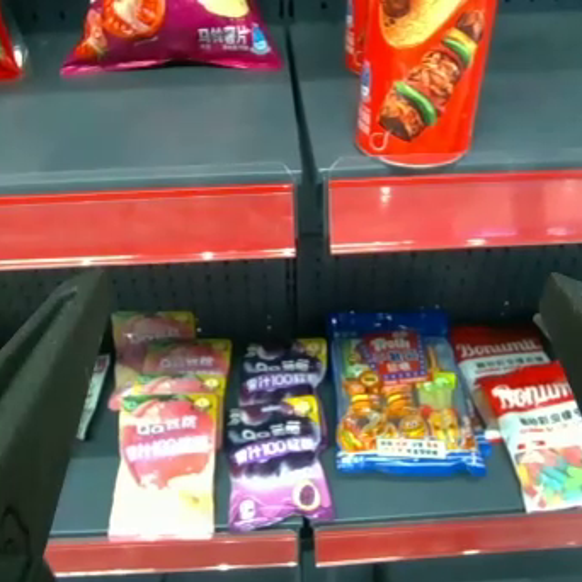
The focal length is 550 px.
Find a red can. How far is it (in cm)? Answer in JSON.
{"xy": [426, 34], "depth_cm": 25.8}
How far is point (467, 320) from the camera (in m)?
0.80
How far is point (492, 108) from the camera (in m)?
0.35
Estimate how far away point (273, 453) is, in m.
0.62
